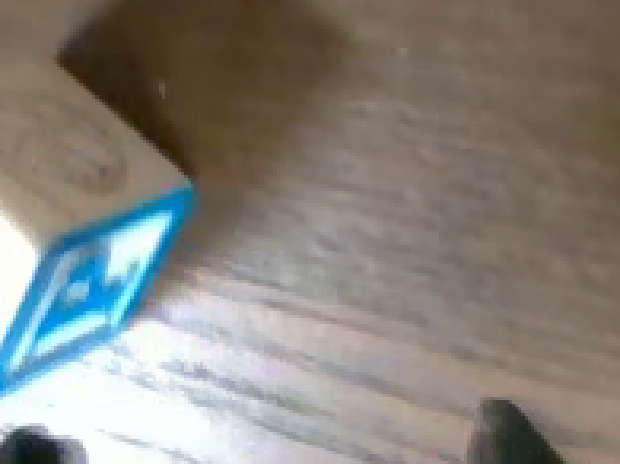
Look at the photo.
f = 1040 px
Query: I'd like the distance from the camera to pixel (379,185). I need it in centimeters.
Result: approx. 12.6 cm
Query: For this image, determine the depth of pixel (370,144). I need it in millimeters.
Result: approx. 125 mm
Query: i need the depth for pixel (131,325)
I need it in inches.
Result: approx. 6.0 in
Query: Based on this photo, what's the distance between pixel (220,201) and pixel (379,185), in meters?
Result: approx. 0.024 m
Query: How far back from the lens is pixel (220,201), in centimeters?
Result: approx. 13.8 cm
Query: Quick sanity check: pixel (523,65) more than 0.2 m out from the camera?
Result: no
